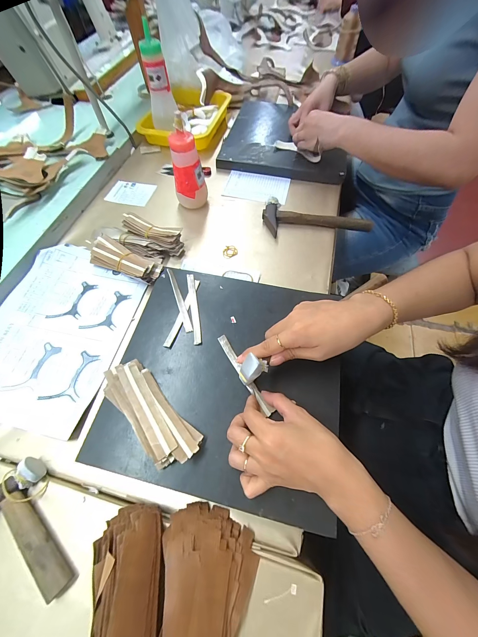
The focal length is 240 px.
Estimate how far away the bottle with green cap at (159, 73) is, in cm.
55.0
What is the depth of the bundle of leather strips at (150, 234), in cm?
46.1
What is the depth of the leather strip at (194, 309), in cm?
37.7
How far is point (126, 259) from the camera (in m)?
0.416
